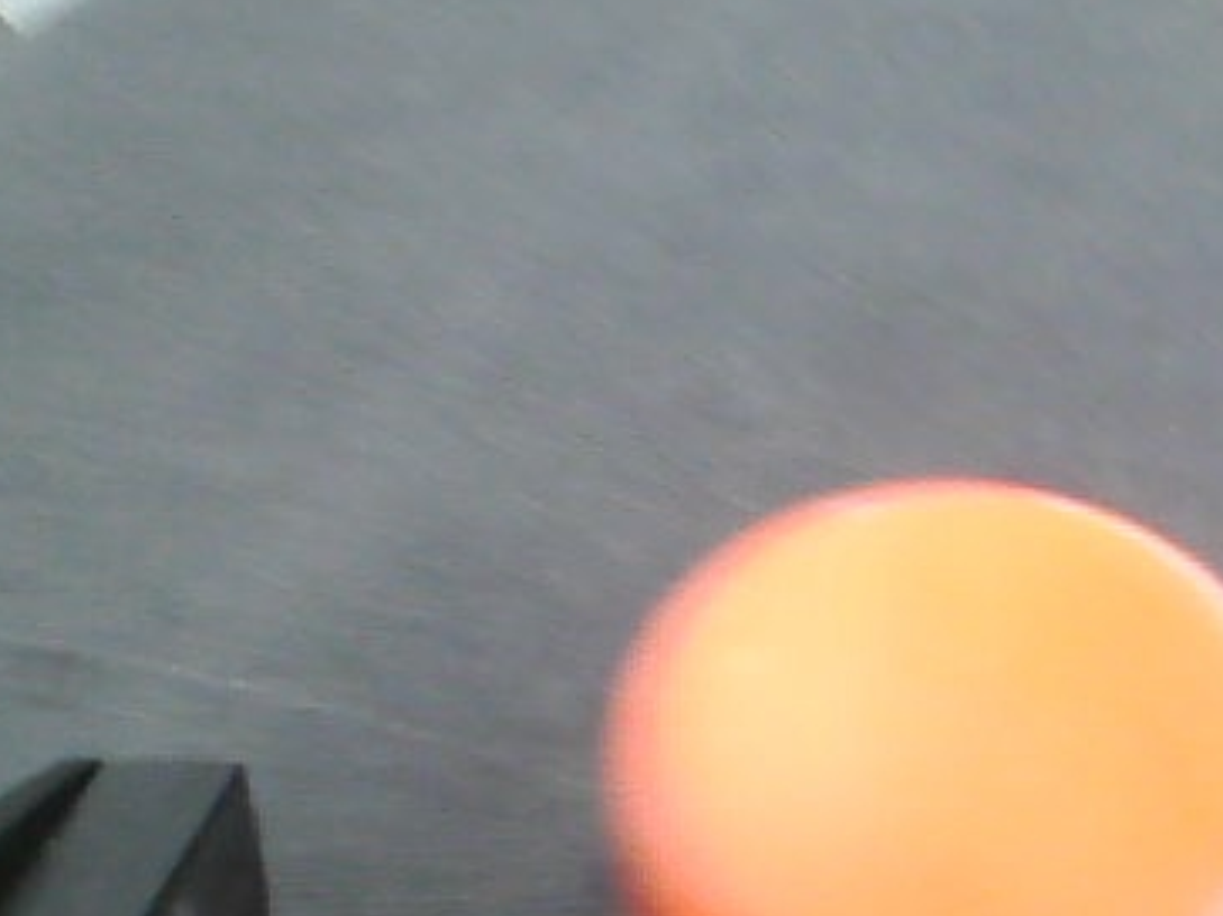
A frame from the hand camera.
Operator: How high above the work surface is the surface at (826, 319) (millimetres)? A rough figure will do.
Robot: Its height is 0 millimetres.
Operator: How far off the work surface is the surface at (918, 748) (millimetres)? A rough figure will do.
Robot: It's 75 millimetres up.
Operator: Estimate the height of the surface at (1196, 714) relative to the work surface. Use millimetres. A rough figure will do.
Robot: It's 74 millimetres up.
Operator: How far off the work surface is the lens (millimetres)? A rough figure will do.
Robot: The camera is at 161 millimetres.
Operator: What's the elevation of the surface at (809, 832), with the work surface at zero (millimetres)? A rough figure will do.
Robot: It's 74 millimetres up.
